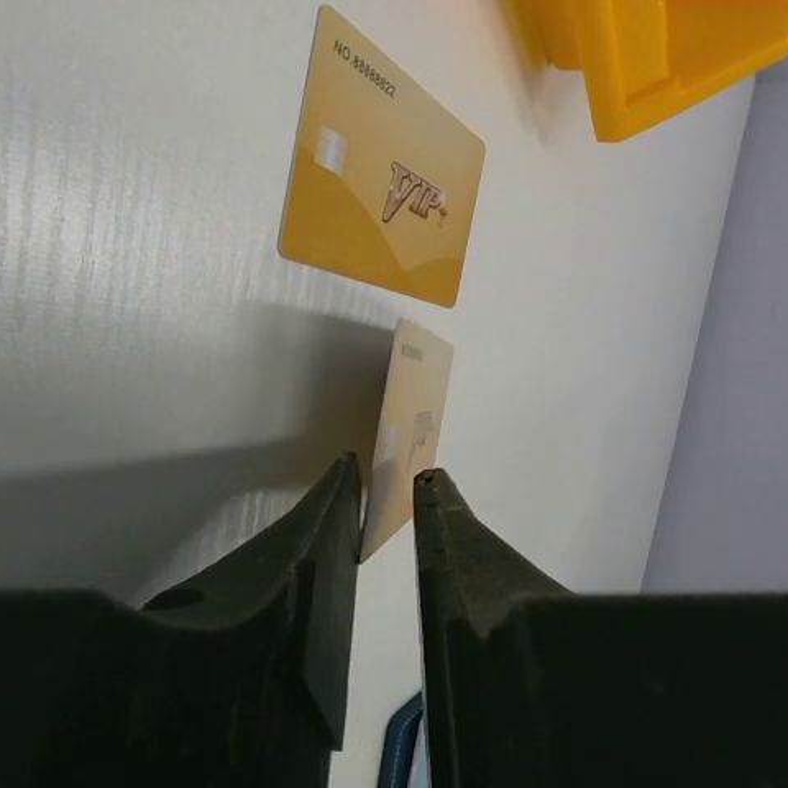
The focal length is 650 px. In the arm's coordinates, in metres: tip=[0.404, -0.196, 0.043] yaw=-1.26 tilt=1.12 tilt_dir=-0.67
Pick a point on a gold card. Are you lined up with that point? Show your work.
Gold card: pixel (386, 171)
Going straight down, the gripper lands at: (306, 460)
Error right in the picture ≈ 0.035 m
Error up in the picture ≈ 0.069 m
Picture right, in the arm's axes = (cos(yaw), sin(yaw)) = (cos(-1.26), sin(-1.26)) = (0.306, -0.952)
Picture up, in the arm's axes = (-sin(yaw), cos(yaw)) = (0.952, 0.306)
Move = error right × picture right + error up × picture up = 0.035 × (0.306, -0.952) + 0.069 × (0.952, 0.306) = (0.076, -0.012) m
Target = tip + move = (0.404, -0.196) + (0.076, -0.012) = (0.480, -0.208) m
Distance to move = √(0.076² + (-0.012)²) = 0.077 m
Lined up (within 0.02 m)? 0.077 ≥ 0.02, so no
